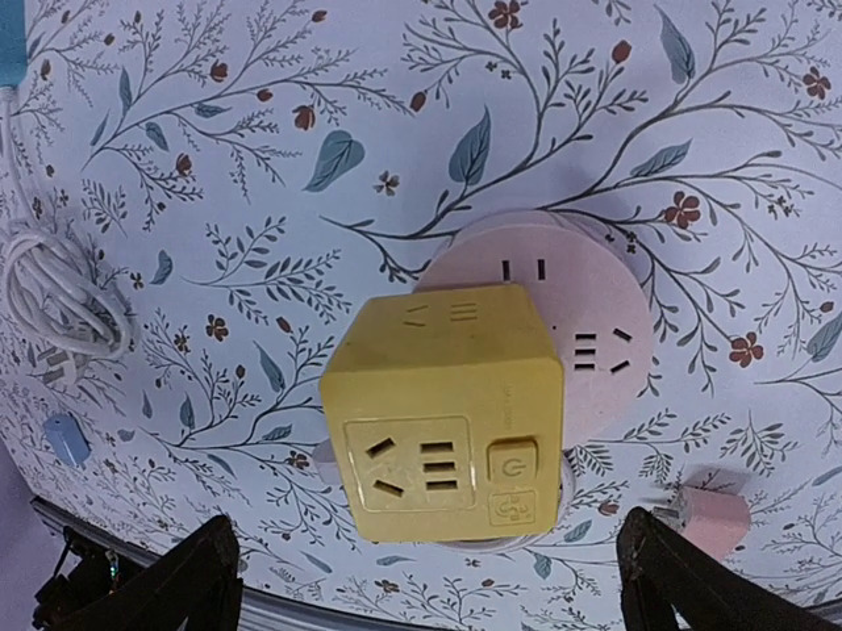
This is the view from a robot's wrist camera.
Pushing it toward the image centre, which direction does the plug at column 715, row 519 go: right or left?

Left.

To crop this photo so the yellow cube adapter is cut out but the plug stays in, which side should be trimmed: right or left?

Left.

For a person standing opposite the camera and facing it, which side of the yellow cube adapter is the round pink socket on from their point of view, left or right?

Left.

For the plug and the yellow cube adapter to be equally far from the camera by moving only the plug, should the plug go away from the camera or toward the camera?

Toward the camera.

